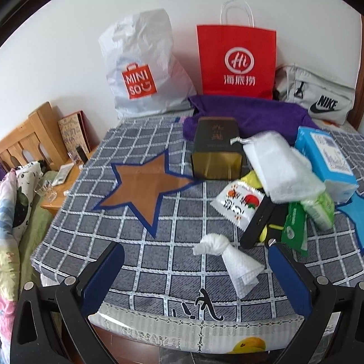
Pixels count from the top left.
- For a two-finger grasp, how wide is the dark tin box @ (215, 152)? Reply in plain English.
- For the dark tin box @ (215, 152), the width is 7.7cm.
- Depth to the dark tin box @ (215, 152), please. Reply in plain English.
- The camera is separated from the dark tin box @ (215, 152) by 25.0cm.
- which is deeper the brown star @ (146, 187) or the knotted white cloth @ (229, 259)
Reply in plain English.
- Of the brown star @ (146, 187) and the knotted white cloth @ (229, 259), the more remote from the camera is the brown star.
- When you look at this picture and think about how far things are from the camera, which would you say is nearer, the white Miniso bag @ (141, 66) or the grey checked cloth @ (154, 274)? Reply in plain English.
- From the camera's viewpoint, the closer of the white Miniso bag @ (141, 66) and the grey checked cloth @ (154, 274) is the grey checked cloth.
